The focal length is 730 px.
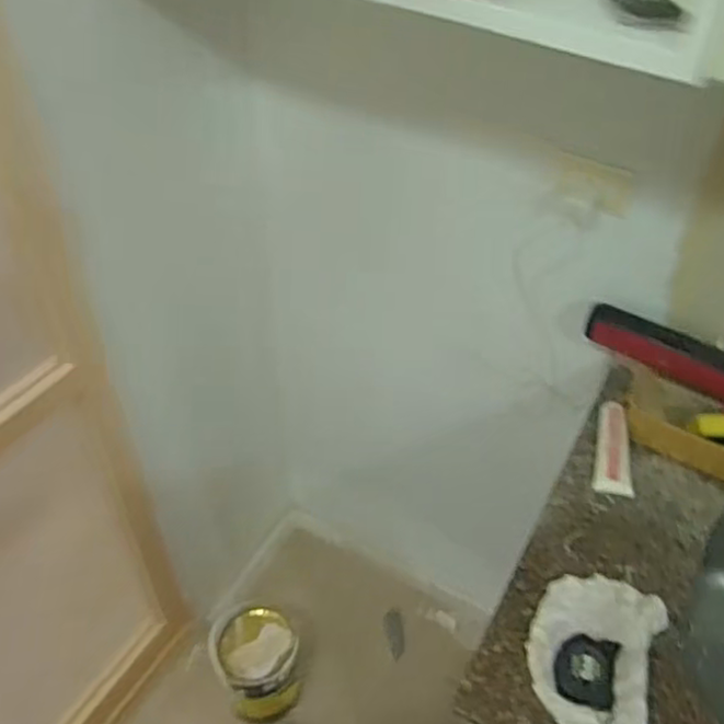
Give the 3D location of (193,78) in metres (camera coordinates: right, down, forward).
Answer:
(-0.298, -0.511, 1.333)

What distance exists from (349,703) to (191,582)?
479mm

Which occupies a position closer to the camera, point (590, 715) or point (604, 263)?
point (590, 715)

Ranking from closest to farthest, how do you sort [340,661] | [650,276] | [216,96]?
[650,276] → [216,96] → [340,661]

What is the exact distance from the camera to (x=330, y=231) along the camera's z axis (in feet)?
5.241

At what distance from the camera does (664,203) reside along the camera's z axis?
0.991 metres

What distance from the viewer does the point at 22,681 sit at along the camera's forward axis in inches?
60.99

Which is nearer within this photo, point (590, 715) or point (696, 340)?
point (590, 715)

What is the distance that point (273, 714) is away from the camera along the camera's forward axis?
1587 mm

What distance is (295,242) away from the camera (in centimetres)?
161.3

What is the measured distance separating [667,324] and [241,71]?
870 mm

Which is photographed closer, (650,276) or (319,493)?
(650,276)

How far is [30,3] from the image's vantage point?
842 mm

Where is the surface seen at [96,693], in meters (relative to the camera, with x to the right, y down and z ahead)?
(-0.559, 0.710, 1.696)

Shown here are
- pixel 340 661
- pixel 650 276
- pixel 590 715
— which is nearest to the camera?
pixel 590 715

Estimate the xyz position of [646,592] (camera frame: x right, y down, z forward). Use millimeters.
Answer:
(352, 283, 879)

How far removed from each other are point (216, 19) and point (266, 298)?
2.066 feet

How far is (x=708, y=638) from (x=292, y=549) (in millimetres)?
1096

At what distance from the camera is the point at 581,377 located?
1208mm

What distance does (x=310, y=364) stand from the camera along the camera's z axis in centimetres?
179.1

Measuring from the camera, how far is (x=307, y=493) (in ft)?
6.341

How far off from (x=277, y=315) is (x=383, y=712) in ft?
3.182

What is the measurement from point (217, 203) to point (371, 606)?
105.1cm
